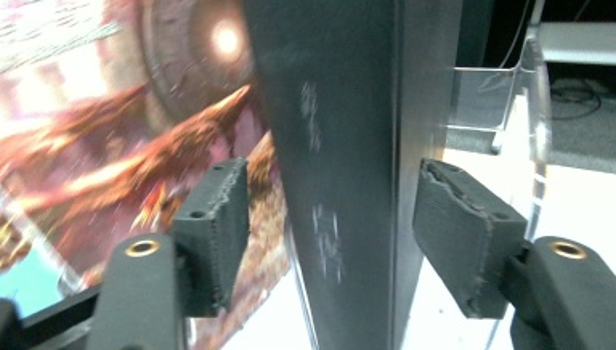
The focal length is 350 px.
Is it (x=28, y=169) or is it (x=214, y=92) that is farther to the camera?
(x=214, y=92)

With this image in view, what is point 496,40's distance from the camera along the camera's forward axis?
1.380 meters

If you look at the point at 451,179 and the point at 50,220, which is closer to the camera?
the point at 451,179

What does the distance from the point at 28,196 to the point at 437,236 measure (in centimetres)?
14.2

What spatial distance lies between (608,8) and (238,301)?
1.749 m

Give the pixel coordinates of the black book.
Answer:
[342,142]

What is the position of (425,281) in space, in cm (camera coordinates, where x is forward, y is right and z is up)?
(23.7, 8.0, -7.2)

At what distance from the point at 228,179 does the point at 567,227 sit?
0.896 feet

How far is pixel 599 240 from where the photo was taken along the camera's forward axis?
246mm

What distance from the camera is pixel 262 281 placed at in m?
0.240

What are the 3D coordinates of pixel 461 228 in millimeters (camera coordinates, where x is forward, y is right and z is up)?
(82, 36, -13)

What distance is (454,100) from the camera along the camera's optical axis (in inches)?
8.45

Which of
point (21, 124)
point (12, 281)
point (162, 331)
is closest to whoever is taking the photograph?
point (162, 331)

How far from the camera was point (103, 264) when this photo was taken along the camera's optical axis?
0.153 m

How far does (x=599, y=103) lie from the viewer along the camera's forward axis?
1565 mm

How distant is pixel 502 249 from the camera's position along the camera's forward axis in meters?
0.074

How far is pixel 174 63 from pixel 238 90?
43 millimetres

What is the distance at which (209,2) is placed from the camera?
0.176m
